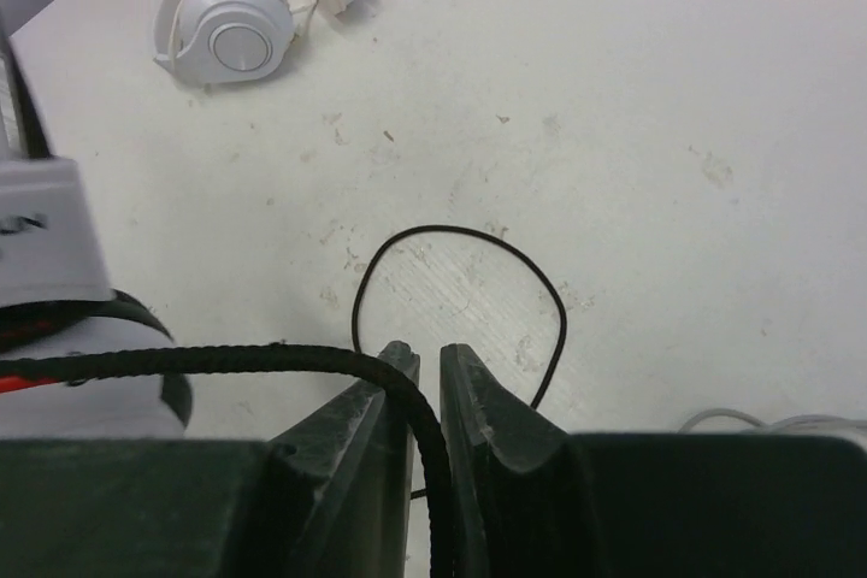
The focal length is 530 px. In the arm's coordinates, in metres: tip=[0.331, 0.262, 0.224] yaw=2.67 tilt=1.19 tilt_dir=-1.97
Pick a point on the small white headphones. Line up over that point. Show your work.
Small white headphones: pixel (223, 39)
Where the gripper would land: (488, 410)
Error right in the image ≈ -0.195 m
Error up in the image ≈ 0.283 m
Image right, in the arm's axes = (cos(yaw), sin(yaw)) = (cos(2.67), sin(2.67)) = (-0.891, 0.454)
Image up, in the arm's axes = (-sin(yaw), cos(yaw)) = (-0.454, -0.891)
Move = error right * image right + error up * image up = -0.195 * (-0.891, 0.454) + 0.283 * (-0.454, -0.891) = (0.045, -0.341) m
New position = tip + move = (0.331, 0.262) + (0.045, -0.341) = (0.376, -0.079) m
Distance to move = sqrt(0.045^2 + (-0.341)^2) = 0.344 m
Already lined up (within 0.02 m)? 0.344 >= 0.02, so no
